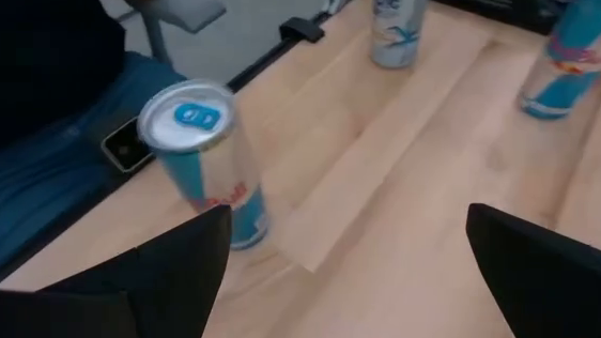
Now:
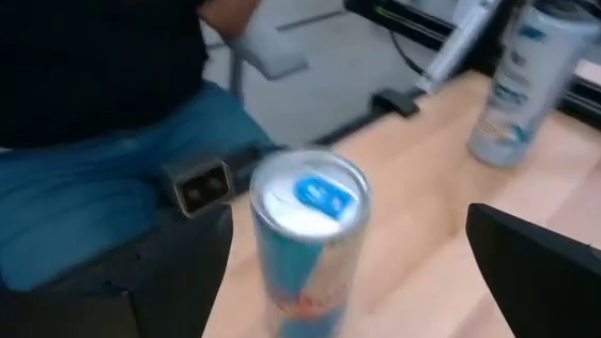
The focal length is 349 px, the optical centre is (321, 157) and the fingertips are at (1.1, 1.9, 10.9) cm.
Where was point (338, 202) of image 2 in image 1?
[209, 117]
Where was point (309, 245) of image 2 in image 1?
[190, 154]
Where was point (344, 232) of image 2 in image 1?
[215, 137]
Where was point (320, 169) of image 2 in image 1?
[191, 96]
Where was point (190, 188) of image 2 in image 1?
[119, 146]
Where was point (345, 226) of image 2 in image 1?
[215, 133]
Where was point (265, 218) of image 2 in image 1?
[152, 142]
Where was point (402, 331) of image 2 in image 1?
[322, 215]
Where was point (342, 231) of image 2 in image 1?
[213, 137]
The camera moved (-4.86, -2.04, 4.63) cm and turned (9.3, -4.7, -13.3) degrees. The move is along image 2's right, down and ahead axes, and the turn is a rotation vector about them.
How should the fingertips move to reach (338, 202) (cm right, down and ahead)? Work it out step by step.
Same point in image 1: (209, 117)
Lens distortion: small
With the camera's turn undone = (209, 117) rotated by (-9.3, 4.7, 13.3) degrees = (246, 153)
Shift in x = 246 - 338 = -92 px
Pixels from centre = 246 - 321 = -75 px
Depth = (focal length * move right - pixels from centre * move ahead) / shift = (349 * (-4.86) - (-75) * 4.63) / (-92) = (-1696.14 - (-347.25)) / (-92) = -1348.89 / (-92) = 14.7 cm
Right of the camera = (x - centre x) * depth / focal length = (338 - 321) * 14.7 / 349 = 0.7 cm
Down from the camera = (y - centre y) * depth / focal length = (202 - 157) * 14.7 / 349 = 1.9 cm
Offset = (right, down, depth) - fingertips = (0.7, 1.9, 14.7) - (1.1, 1.9, 10.9) = (-0.4, 0.0, 3.8) cm
Would the fingertips close on that exact spot? no
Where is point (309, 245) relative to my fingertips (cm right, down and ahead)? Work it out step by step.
Same point in image 1: (190, 154)
Lens distortion: small
With the camera's turn undone = (190, 154) rotated by (-9.3, 4.7, 13.3) degrees = (219, 184)
Shift in x = 219 - 309 = -90 px
Pixels from centre = 219 - 321 = -102 px
Depth = (focal length * move right - pixels from centre * move ahead) / shift = (349 * (-4.86) - (-102) * 4.63) / (-90) = (-1696.14 - (-472.26)) / (-90) = -1223.88 / (-90) = 13.6 cm
Right of the camera = (x - centre x) * depth / focal length = (309 - 321) * 13.6 / 349 = -0.5 cm
Down from the camera = (y - centre y) * depth / focal length = (245 - 157) * 13.6 / 349 = 3.4 cm
Offset = (right, down, depth) - fingertips = (-0.5, 3.4, 13.6) - (1.1, 1.9, 10.9) = (-1.6, 1.5, 2.7) cm
Would the fingertips close on that exact spot? no
